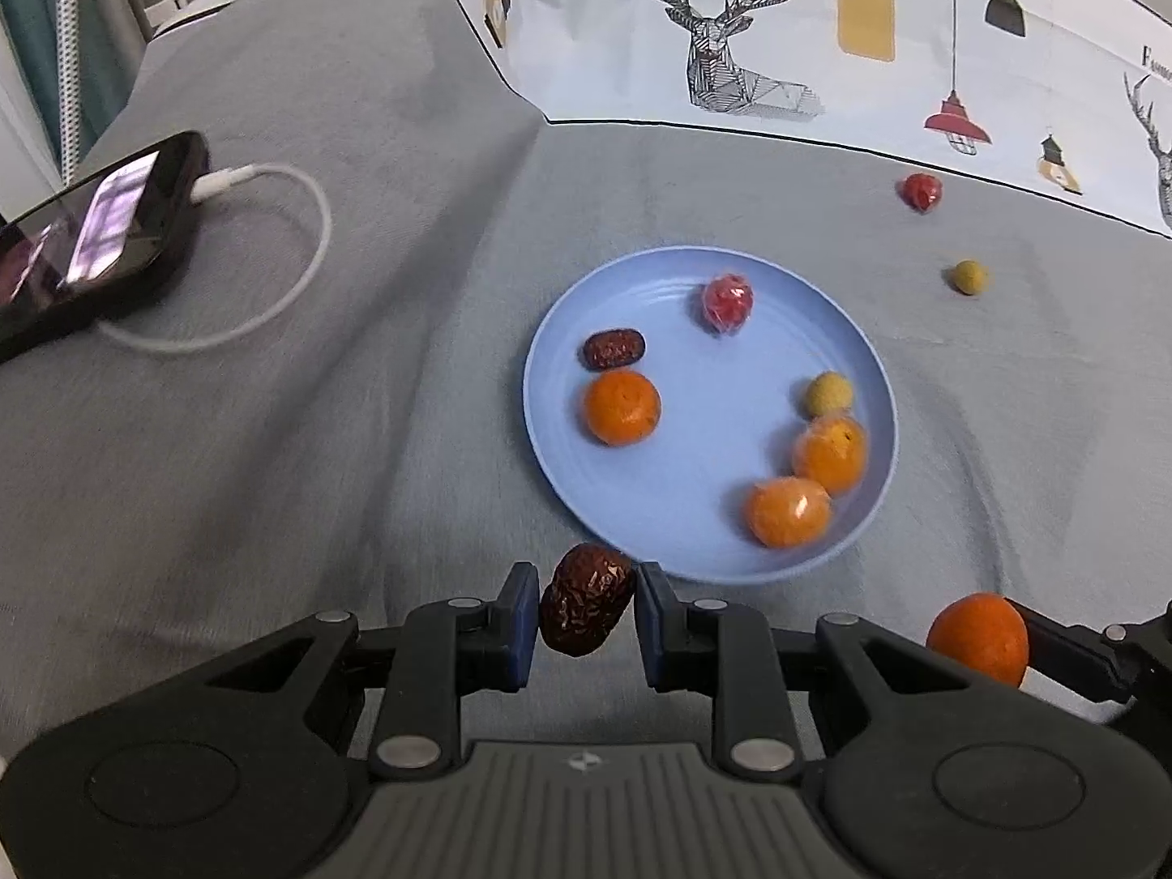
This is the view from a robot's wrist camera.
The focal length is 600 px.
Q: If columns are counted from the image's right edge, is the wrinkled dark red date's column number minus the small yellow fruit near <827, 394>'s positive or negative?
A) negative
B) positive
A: B
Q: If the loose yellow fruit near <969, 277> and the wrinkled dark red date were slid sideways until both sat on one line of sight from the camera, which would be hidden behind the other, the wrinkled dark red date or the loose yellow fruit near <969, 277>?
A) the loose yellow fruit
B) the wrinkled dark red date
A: A
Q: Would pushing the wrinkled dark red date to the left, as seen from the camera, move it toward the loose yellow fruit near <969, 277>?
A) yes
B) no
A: B
